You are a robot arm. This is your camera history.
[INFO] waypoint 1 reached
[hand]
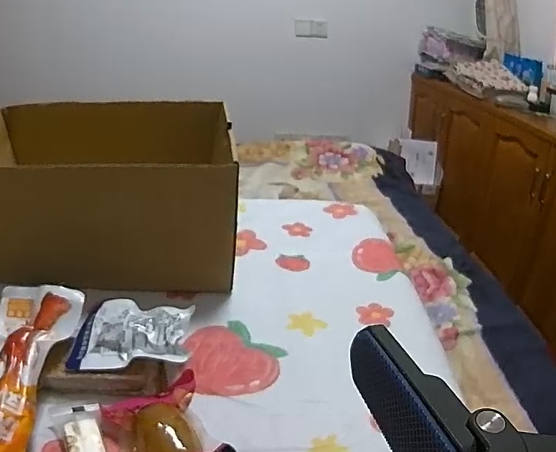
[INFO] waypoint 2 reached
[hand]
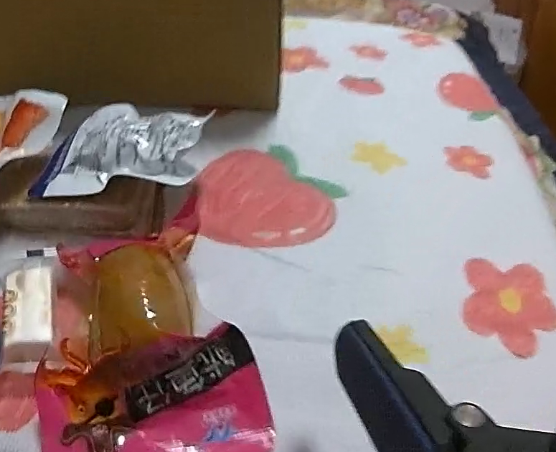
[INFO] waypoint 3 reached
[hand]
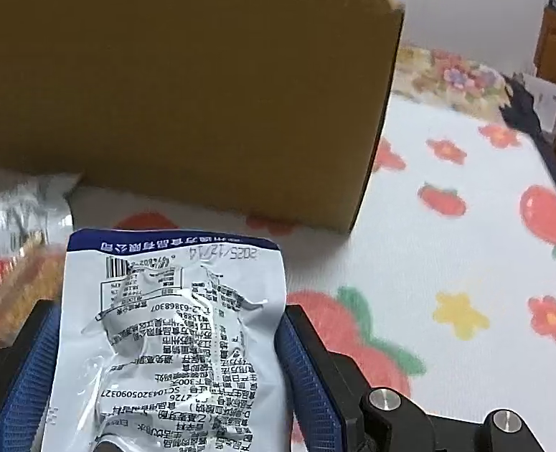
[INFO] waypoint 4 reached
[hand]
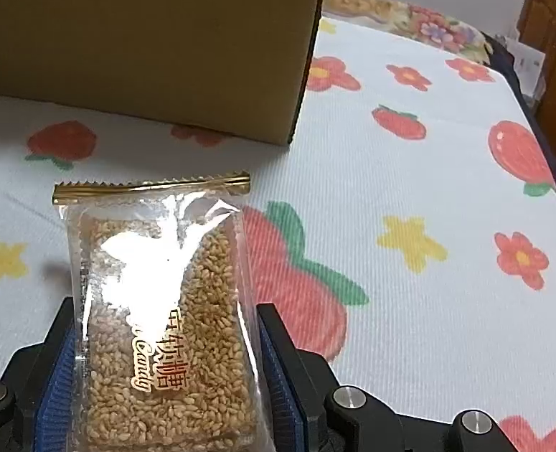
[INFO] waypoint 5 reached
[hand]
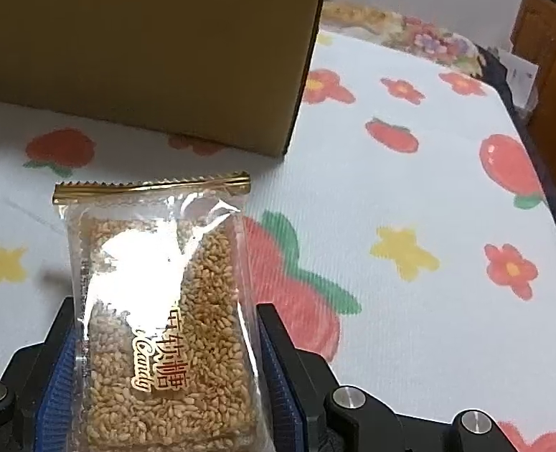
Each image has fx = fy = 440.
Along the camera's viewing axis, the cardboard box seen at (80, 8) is 16.4 cm out.
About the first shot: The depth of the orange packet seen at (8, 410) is 21.2 cm.
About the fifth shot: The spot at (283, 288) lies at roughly 16.5 cm from the camera.
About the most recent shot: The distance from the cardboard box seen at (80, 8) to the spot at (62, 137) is 6.6 cm.
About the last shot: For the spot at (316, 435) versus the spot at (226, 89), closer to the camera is the spot at (316, 435).
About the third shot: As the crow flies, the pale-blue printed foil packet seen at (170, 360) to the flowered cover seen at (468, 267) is 18.9 cm.
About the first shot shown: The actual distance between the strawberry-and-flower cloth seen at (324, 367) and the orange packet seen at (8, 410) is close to 21.9 cm.
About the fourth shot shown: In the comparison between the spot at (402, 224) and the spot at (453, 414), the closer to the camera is the spot at (453, 414).
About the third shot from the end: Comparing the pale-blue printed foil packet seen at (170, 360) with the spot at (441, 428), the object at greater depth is the pale-blue printed foil packet seen at (170, 360).
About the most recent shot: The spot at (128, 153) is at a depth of 19.8 cm.
